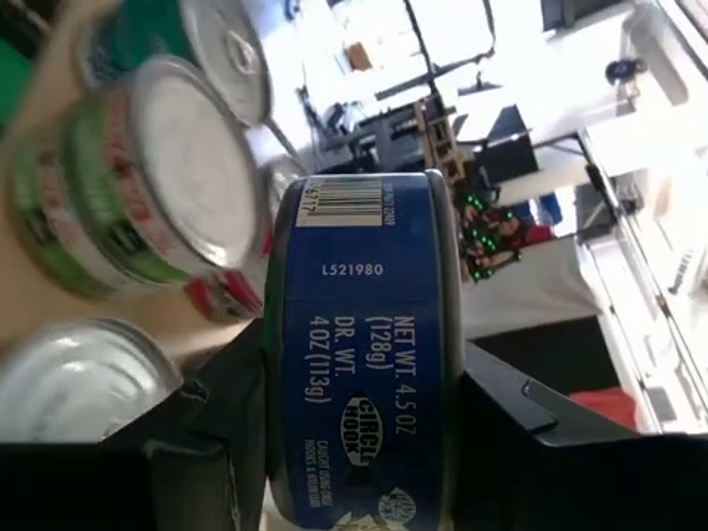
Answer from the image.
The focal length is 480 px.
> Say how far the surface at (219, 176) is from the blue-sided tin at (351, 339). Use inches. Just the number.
5.2
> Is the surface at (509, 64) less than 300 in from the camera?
Yes.
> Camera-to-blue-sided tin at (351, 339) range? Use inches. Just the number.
3.2
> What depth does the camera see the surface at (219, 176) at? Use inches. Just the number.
7.5
